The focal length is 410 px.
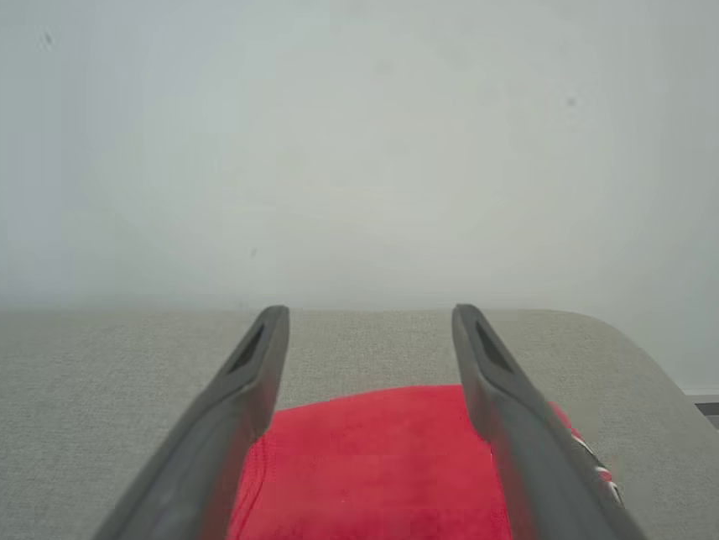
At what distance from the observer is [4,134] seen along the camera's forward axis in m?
0.48

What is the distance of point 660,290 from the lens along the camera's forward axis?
59.2cm

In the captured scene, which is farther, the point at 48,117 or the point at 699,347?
the point at 699,347

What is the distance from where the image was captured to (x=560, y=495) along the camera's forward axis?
61 millimetres

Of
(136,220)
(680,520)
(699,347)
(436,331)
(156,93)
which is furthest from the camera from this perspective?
(699,347)

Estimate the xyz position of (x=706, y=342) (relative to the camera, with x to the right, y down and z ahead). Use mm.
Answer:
(578, 120, 645)

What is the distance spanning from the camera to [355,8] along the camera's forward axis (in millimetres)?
414

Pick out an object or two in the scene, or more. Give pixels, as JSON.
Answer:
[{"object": "garment", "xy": [367, 493]}]

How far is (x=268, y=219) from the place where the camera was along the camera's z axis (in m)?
0.53

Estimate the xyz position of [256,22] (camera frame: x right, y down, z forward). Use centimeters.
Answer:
(-10.3, -24.9, 42.0)

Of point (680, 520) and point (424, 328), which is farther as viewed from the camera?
point (424, 328)

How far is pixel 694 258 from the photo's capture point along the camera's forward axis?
1.841 feet

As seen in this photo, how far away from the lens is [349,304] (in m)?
0.61

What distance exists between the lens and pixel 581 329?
438 millimetres

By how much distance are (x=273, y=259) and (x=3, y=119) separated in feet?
1.10

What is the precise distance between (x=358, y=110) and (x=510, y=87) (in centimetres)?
17.1

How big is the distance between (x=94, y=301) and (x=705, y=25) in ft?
2.71

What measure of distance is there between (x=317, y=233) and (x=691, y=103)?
473 millimetres
